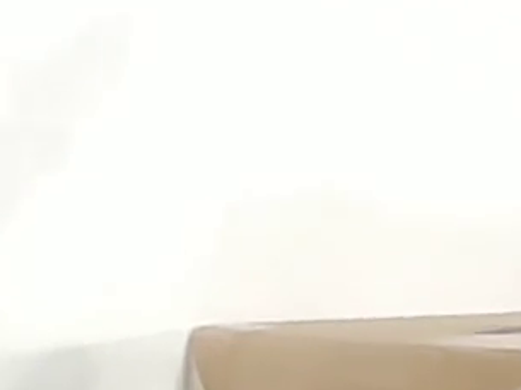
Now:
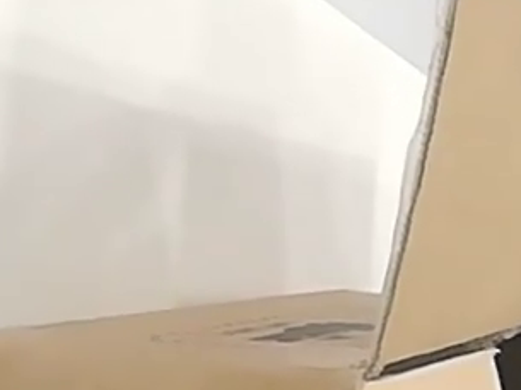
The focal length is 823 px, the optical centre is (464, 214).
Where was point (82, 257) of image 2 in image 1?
[309, 253]
